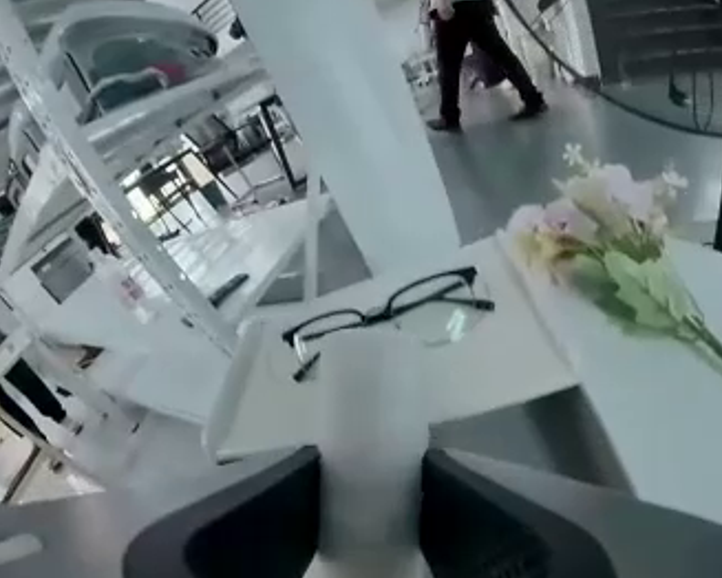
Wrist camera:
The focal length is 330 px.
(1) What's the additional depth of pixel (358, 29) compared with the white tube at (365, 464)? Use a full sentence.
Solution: How much farther pixel (358, 29) is than the white tube at (365, 464) from the camera: 49.1 centimetres.
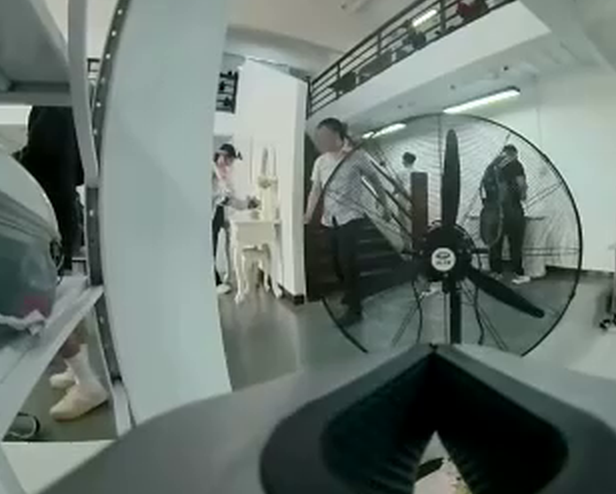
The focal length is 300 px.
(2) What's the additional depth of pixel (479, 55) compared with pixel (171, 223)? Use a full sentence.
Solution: How much farther pixel (479, 55) is than pixel (171, 223) from the camera: 145.6 centimetres.
